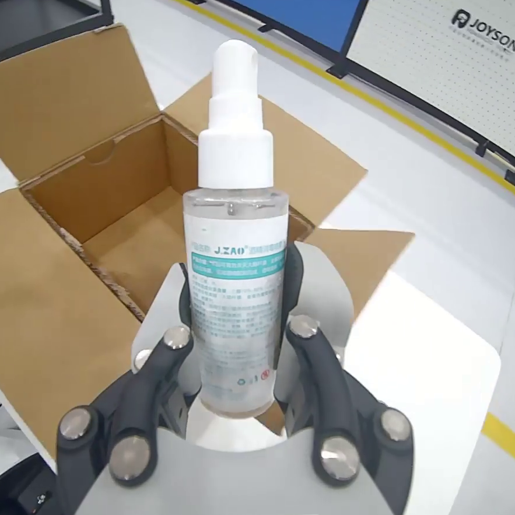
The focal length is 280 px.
At its longest, the bottle located at [237, 217] measures roughly 14.2 cm.
A grasp on the bottle located at [237, 217] requires a jaw opening of about 3.6 cm.
Taking depth into account, the box located at [50, 273] and the bottle located at [237, 217] are 27.5 cm apart.
Between the bottle located at [237, 217] and the box, the more distant from the lens is the box.
